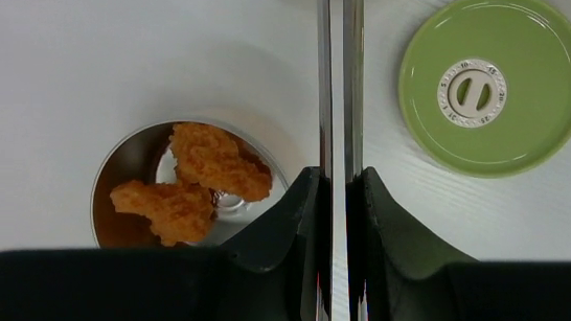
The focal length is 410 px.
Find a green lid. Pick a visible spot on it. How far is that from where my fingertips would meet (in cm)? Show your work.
Where the fingertips would meet: at (339, 177), depth: about 14.9 cm
Green lid: at (495, 74), depth: about 25.1 cm
Forward = object depth - fingertip depth = 25.1 - 14.9 = 10.2 cm
Right of the fingertips: about 9.7 cm
Down from the fingertips: about -5.0 cm
Straight-line distance = sqrt(forward^2 + right^2 + down^2) = sqrt(10.2^2 + 9.7^2 + (-5.0)^2) = 14.9 cm
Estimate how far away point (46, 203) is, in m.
0.291
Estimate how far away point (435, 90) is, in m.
0.254
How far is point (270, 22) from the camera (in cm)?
26.2
